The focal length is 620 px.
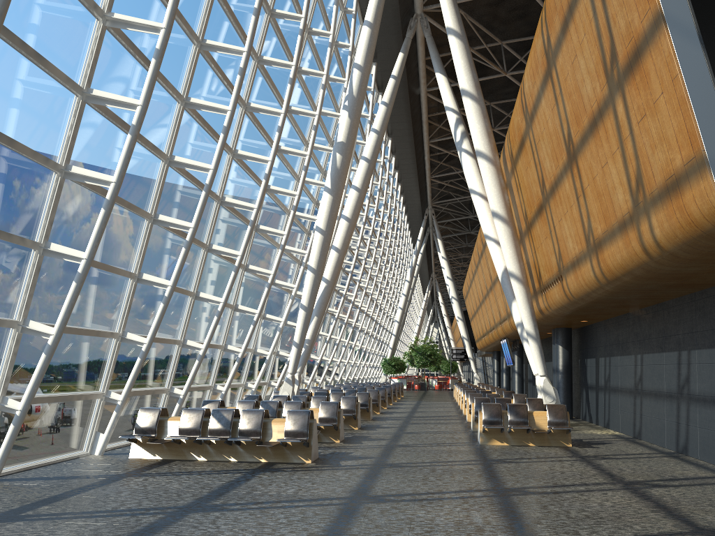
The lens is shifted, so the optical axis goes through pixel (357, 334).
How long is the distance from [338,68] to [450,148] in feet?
75.9

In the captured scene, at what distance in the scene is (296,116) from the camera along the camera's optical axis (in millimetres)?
17832

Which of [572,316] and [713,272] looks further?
[572,316]

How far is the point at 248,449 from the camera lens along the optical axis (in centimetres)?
1057

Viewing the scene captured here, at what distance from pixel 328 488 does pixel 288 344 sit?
1574cm

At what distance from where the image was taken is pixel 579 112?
979 cm

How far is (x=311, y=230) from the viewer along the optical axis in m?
22.0

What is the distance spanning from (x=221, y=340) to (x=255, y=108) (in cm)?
600

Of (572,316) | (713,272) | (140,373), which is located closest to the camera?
(713,272)

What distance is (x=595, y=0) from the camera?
807cm

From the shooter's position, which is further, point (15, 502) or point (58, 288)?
point (58, 288)

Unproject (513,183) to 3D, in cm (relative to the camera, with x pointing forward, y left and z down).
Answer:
(1654, -419, -408)

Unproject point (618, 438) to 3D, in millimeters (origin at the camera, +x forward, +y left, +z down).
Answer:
(14550, -6164, 2455)

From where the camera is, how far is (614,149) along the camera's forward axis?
8.75 m

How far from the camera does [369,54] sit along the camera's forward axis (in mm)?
16694

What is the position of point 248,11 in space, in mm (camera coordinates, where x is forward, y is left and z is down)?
(13127, 2315, -6897)

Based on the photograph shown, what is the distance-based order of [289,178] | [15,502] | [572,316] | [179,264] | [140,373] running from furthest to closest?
[289,178]
[572,316]
[140,373]
[179,264]
[15,502]

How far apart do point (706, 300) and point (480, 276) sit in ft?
66.1

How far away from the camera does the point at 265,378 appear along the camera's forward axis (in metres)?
21.7

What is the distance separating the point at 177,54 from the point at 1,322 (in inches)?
223

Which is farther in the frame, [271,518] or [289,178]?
[289,178]

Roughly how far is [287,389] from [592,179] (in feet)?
36.7

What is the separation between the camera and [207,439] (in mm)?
10111
